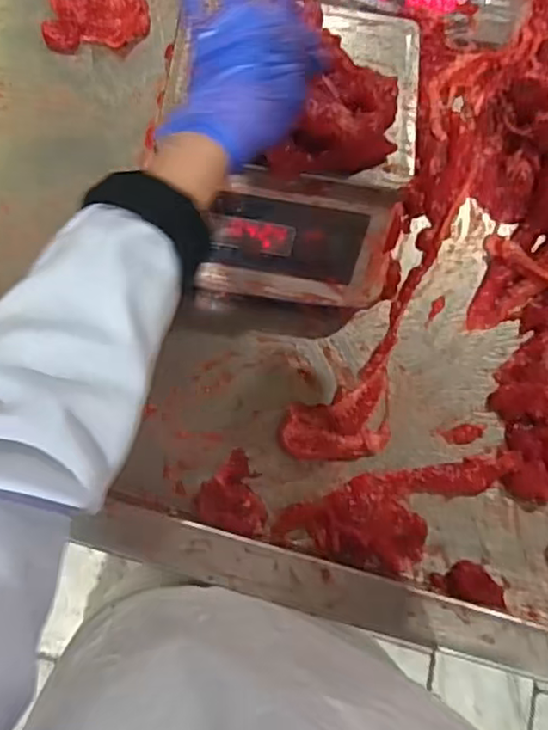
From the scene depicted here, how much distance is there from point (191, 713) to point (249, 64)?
35.0 centimetres

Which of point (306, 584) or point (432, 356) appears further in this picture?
point (432, 356)

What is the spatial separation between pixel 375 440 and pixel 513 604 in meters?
0.17

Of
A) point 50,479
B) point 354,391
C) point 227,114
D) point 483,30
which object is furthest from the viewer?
point 483,30

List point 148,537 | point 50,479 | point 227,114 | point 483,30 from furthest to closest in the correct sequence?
point 483,30, point 148,537, point 227,114, point 50,479

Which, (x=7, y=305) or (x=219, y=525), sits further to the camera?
(x=219, y=525)

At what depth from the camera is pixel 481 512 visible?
2.013 ft

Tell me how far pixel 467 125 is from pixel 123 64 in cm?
37.6

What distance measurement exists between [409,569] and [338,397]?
153mm

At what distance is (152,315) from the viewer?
0.34m

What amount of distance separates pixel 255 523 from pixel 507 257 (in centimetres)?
35.5

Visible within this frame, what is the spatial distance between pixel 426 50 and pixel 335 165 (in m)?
0.29

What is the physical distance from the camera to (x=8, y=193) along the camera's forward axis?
618 millimetres

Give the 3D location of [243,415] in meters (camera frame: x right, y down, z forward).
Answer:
(-0.028, 0.043, 0.589)

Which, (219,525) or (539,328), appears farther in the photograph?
(539,328)

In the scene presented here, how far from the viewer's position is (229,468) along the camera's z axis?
58.2 cm

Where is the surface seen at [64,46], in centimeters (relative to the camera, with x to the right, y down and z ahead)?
(-22.9, -34.9, 65.2)

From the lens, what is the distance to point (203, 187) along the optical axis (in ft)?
1.21

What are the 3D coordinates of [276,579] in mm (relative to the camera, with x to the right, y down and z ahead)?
(0, 166, 542)

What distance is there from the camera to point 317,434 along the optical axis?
0.59 meters

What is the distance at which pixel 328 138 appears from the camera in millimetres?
470

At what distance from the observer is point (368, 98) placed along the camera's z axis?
492 millimetres

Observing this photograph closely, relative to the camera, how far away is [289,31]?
40.1 centimetres
